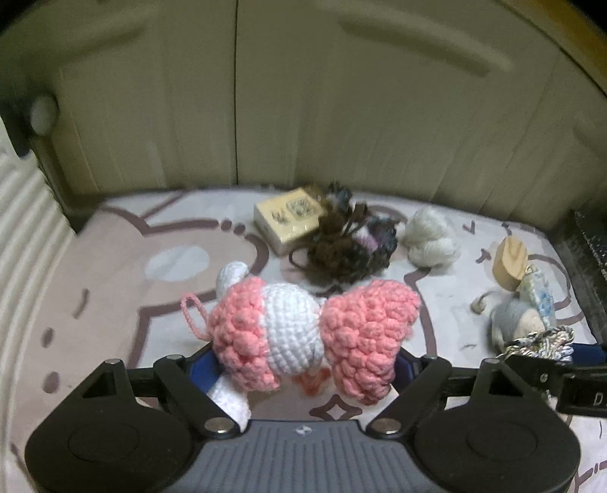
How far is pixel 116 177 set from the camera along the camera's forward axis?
0.278m

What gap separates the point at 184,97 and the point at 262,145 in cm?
10.1

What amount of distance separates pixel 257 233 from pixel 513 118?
30.0cm

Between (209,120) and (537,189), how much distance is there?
1.394 ft

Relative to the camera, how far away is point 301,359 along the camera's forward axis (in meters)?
0.104

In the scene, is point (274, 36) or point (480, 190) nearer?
point (274, 36)

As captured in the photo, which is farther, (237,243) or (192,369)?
(237,243)

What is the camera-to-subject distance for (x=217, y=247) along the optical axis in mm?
240

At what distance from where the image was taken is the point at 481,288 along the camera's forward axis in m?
0.249

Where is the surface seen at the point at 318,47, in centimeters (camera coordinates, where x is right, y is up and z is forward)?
(0.7, 18.4, 19.2)

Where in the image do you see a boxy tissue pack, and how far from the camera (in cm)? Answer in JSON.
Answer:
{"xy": [288, 220], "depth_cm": 25.8}

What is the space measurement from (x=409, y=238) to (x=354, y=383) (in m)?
0.200

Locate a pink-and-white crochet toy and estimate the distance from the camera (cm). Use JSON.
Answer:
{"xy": [311, 334], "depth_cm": 10.6}

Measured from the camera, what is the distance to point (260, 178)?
1.006 ft

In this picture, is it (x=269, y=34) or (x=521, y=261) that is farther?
(x=521, y=261)

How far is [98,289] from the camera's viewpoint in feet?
0.649

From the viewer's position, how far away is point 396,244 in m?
0.260

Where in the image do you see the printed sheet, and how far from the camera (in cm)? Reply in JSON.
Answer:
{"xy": [113, 273], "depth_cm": 21.1}

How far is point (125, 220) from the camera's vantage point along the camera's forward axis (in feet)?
0.828

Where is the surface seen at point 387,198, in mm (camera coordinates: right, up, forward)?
(88, 70, 310)

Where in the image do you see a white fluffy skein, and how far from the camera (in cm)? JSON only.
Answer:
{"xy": [428, 242], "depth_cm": 25.9}
